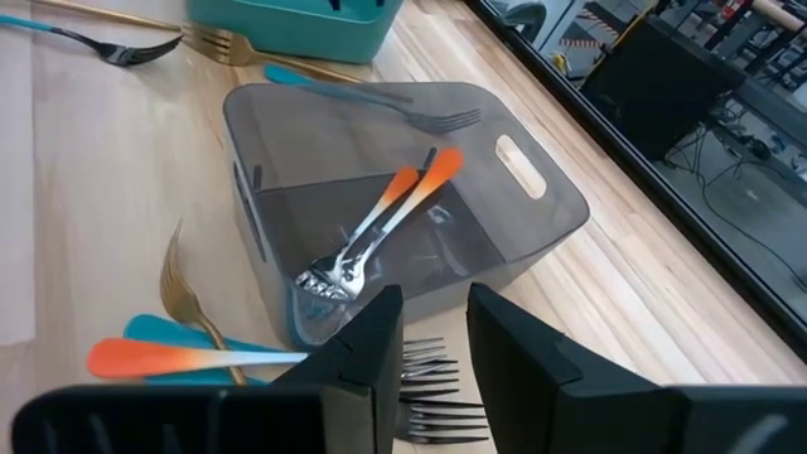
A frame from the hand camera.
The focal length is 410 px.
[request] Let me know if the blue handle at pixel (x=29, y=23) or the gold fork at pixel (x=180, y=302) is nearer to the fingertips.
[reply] gold fork
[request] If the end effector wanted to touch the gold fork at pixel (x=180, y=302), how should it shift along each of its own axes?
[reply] left by 12.7 cm; down by 5.7 cm; forward by 9.3 cm
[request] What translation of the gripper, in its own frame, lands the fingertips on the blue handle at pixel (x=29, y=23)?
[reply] left by 28.8 cm; up by 9.2 cm; forward by 24.3 cm
